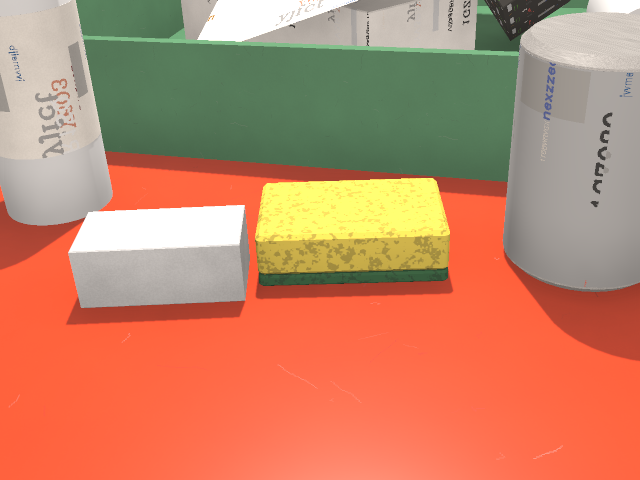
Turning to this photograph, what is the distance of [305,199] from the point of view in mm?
393

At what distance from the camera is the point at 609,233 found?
0.341 m

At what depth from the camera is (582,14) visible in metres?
0.360

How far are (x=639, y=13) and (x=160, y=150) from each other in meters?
0.329

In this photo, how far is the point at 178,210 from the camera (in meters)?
0.381

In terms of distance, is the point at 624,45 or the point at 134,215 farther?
the point at 134,215

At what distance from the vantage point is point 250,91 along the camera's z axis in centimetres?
47.5

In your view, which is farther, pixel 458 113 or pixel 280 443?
pixel 458 113

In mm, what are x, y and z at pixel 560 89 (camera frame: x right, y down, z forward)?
(97, -61, 320)

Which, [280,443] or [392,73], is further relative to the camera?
[392,73]

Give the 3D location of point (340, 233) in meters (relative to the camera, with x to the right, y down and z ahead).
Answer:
(0.009, -0.003, 0.363)

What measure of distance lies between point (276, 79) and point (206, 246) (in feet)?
0.504

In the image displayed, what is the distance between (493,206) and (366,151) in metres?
0.086

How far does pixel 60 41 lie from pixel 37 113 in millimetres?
39

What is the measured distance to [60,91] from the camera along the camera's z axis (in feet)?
1.341

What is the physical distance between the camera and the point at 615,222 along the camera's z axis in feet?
1.111

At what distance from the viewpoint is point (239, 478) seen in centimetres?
27.4
